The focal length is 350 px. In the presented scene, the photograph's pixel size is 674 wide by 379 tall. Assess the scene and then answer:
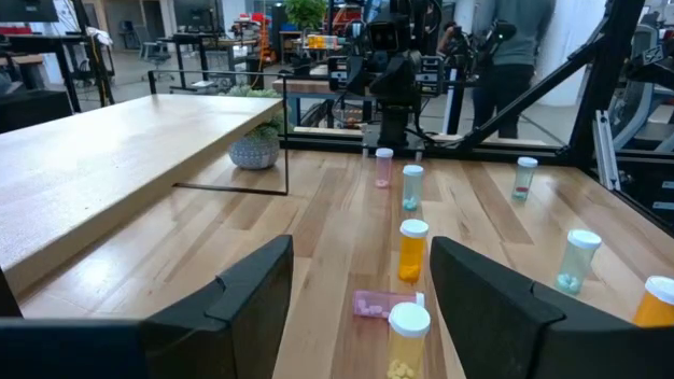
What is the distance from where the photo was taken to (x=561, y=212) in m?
0.51

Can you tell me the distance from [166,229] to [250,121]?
19.3 cm

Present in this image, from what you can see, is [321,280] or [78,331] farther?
[321,280]

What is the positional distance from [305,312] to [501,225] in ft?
0.98

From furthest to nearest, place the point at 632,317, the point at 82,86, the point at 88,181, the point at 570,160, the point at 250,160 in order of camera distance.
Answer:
1. the point at 82,86
2. the point at 570,160
3. the point at 250,160
4. the point at 632,317
5. the point at 88,181

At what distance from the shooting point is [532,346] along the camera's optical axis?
6.2 centimetres

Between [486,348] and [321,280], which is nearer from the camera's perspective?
[486,348]

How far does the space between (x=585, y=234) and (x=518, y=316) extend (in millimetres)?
346

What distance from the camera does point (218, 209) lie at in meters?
0.50

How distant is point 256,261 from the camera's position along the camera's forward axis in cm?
8.4

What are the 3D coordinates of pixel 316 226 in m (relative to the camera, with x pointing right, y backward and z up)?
(-0.028, -0.460, -0.049)

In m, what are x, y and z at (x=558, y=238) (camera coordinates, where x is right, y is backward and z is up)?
(0.284, -0.443, -0.063)

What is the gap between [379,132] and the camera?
0.77 metres

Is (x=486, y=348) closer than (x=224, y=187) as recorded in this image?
Yes

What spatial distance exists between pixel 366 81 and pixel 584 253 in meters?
0.40

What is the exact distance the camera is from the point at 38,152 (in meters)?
0.27

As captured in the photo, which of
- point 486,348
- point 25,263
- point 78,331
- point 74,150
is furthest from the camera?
point 74,150

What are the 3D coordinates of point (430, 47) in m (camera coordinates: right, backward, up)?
(0.157, -0.586, 0.238)

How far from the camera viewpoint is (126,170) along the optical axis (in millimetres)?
237

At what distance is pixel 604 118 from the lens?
0.63m

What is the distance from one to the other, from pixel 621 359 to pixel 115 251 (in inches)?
18.20

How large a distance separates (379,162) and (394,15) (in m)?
0.24

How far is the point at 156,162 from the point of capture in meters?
0.25
